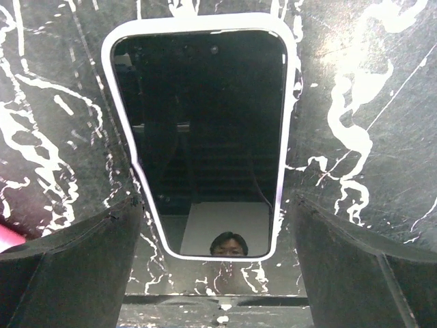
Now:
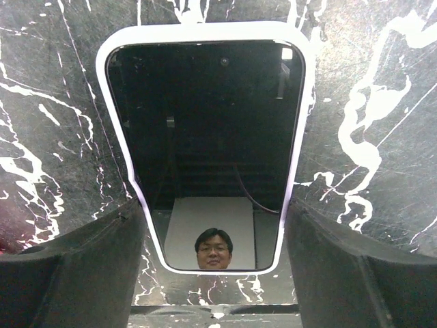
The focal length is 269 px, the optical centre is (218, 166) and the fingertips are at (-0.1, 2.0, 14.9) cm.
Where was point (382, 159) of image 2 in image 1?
[373, 143]
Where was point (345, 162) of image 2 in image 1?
[337, 147]
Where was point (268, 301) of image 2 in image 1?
[273, 291]
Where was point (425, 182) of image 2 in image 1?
[419, 166]
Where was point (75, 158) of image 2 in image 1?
[86, 145]
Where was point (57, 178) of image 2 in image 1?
[71, 164]
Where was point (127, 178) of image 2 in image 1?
[131, 162]
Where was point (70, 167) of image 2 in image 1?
[82, 154]
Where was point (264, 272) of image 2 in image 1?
[265, 258]
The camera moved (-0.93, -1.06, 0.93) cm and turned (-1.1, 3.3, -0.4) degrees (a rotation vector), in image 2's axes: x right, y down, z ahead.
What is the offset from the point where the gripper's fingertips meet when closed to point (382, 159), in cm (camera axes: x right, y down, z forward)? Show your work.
In image 1: (373, 143)
Lens distortion: small
Without the rotation = (373, 143) rotated by (1.1, -3.3, 0.4) degrees = (353, 140)
Shift in x = 353 - 382 = -29 px
Pixels from centre = 353 - 218 = 135 px
Depth = (focal length × move right - pixels from centre × move ahead) / shift = (269 × (-0.93) - 135 × 0.93) / (-29) = (-250.17 - 125.55) / (-29) = -375.72 / (-29) = 13.0 cm
Right of the camera = (x - centre x) × depth / focal length = (382 - 218) × 13.0 / 269 = 7.9 cm
Down from the camera = (y - centre y) × depth / focal length = (159 - 166) × 13.0 / 269 = -0.3 cm
From the fingertips = (right, down, depth) - fingertips = (7.9, -0.3, 13.0) - (-0.1, 2.0, 14.9) = (8.0, -2.3, -1.9) cm
Would the fingertips close on that exact spot? no
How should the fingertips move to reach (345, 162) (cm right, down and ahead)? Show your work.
In image 1: (337, 147)
Lens distortion: small
Without the rotation = (337, 147) rotated by (1.1, -3.3, 0.4) degrees = (319, 143)
Shift in x = 319 - 345 = -26 px
Pixels from centre = 319 - 218 = 101 px
Depth = (focal length × move right - pixels from centre × move ahead) / shift = (269 × (-0.93) - 101 × 0.93) / (-26) = (-250.17 - 93.93) / (-26) = -344.1 / (-26) = 13.2 cm
Right of the camera = (x - centre x) × depth / focal length = (345 - 218) × 13.2 / 269 = 6.2 cm
Down from the camera = (y - centre y) × depth / focal length = (162 - 166) × 13.2 / 269 = -0.2 cm
From the fingertips = (right, down, depth) - fingertips = (6.2, -0.2, 13.2) - (-0.1, 2.0, 14.9) = (6.3, -2.2, -1.7) cm
Would the fingertips close on that exact spot? no
